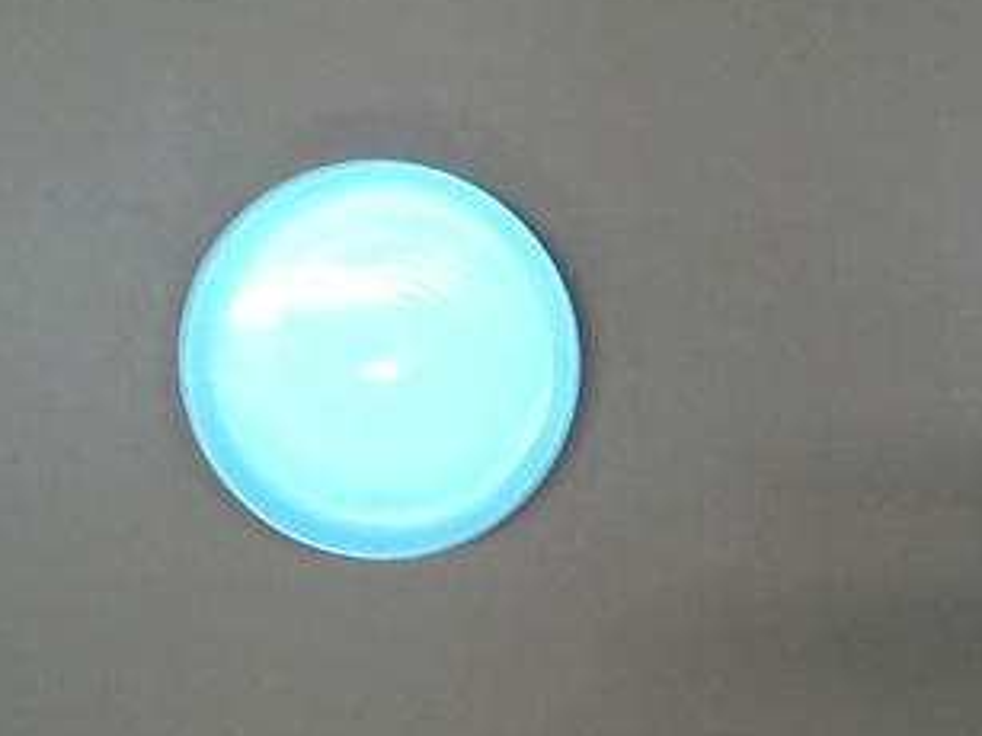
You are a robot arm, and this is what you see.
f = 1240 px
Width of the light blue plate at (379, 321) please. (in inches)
The estimated width of the light blue plate at (379, 321) is 7.4 in.
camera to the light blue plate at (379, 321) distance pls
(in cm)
The estimated depth of the light blue plate at (379, 321) from the camera is 58.9 cm.
